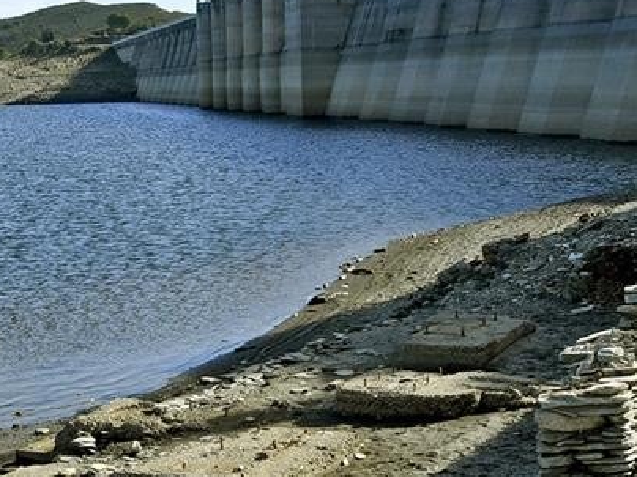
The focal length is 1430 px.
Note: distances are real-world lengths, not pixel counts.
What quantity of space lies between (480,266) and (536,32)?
44226 mm

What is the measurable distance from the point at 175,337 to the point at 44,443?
855cm

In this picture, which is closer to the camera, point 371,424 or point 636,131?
point 371,424

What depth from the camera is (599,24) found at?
58413 mm

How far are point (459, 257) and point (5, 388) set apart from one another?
1028cm

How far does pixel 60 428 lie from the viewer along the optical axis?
16.1 metres

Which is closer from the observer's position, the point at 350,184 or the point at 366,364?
the point at 366,364

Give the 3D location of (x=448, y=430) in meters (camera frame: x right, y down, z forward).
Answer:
(1.22, 1.82, 13.61)

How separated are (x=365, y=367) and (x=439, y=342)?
1417 mm

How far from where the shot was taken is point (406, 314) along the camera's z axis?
2098 cm

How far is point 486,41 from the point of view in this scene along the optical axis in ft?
230

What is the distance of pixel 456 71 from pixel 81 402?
54940 millimetres

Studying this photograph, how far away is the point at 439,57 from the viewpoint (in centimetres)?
7650

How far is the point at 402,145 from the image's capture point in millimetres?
64130

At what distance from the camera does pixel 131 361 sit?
74.9 feet

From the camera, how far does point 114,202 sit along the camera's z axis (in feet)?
155

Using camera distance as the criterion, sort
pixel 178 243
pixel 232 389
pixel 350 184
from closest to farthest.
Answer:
1. pixel 232 389
2. pixel 178 243
3. pixel 350 184

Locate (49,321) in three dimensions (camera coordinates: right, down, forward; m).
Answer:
(-4.98, 1.55, 26.26)

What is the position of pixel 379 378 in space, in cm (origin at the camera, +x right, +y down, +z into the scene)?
(64, 149, 1521)

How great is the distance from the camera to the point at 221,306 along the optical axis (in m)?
27.5

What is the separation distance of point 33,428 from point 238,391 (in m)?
3.40

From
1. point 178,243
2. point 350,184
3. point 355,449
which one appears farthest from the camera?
point 350,184

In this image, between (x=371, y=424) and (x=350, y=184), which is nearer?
(x=371, y=424)
